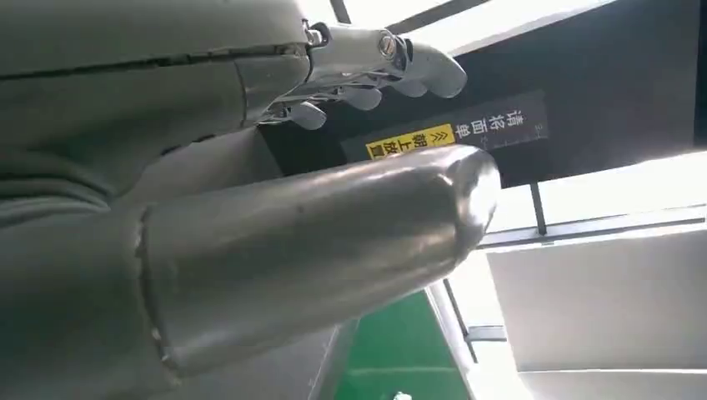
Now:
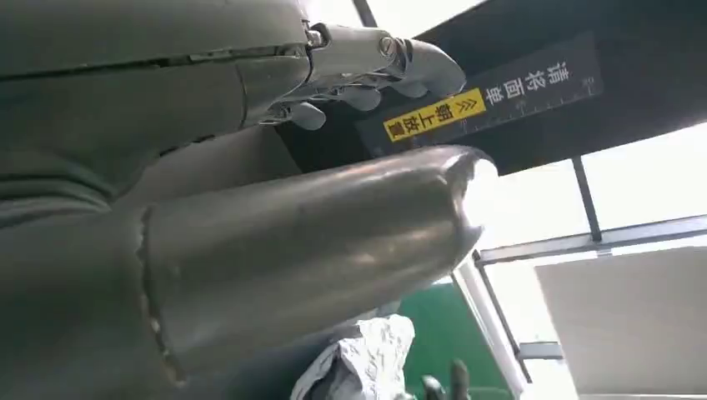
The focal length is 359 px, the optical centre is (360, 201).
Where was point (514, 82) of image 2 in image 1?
[480, 121]
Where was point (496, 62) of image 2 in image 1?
[466, 105]
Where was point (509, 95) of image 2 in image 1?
[475, 132]
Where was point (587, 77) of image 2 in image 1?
[537, 124]
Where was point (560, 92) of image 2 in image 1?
[515, 133]
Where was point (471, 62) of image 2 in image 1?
[445, 102]
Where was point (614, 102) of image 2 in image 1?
[556, 144]
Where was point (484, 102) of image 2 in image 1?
[454, 136]
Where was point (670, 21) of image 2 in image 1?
[599, 88]
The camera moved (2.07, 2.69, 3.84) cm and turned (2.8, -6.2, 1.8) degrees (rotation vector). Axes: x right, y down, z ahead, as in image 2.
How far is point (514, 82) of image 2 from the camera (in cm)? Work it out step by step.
Match in image 1: (480, 121)
Lens distortion: small
Without the rotation = (480, 121) rotated by (-2.8, 6.2, -1.8) degrees = (521, 132)
Disparity in y = 132 - 82 = 50 px
Pixels from centre = 132 - 201 = -69 px
Depth = (focal length * move down - pixels from centre * move ahead) / disparity = (359 * 2.69 - (-69) * 3.84) / 50 = (965.71 - (-264.96)) / 50 = 1230.67 / 50 = 24.6 cm
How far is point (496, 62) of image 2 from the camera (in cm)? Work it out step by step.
Match in image 1: (466, 105)
Lens distortion: small
Without the rotation = (466, 105) rotated by (-2.8, 6.2, -1.8) degrees = (505, 116)
Disparity in y = 116 - 62 = 54 px
Pixels from centre = 116 - 201 = -85 px
Depth = (focal length * move down - pixels from centre * move ahead) / disparity = (359 * 2.69 - (-85) * 3.84) / 54 = (965.71 - (-326.4)) / 54 = 1292.11 / 54 = 23.9 cm
